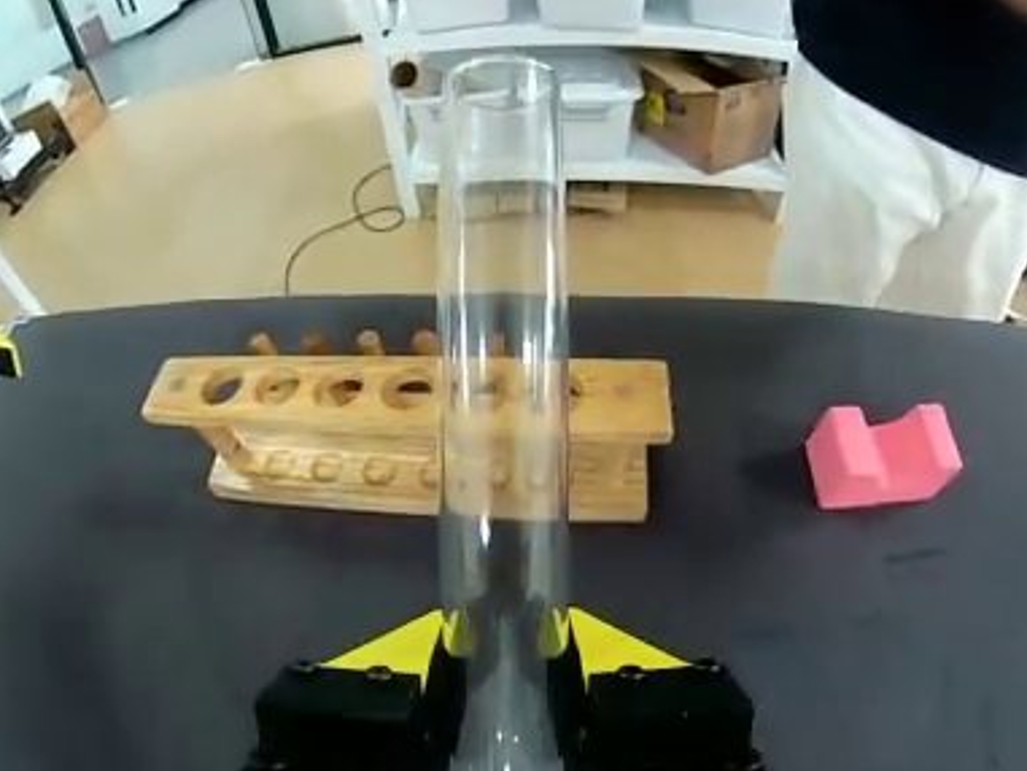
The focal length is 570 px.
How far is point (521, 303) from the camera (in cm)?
9.7
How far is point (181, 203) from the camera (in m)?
1.878
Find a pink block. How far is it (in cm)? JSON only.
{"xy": [901, 462], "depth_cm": 26.0}
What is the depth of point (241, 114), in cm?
227.2
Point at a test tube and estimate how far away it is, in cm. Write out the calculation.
Pixel: (500, 200)
Opposite edges: (440, 527), (567, 527)
Span in pixels = 567 - 440 = 127 px
Physical span ≈ 2.2 cm
Distance = focal length × physical span / span in pixels = 570 × 2.2 / 127 = 9.9 cm
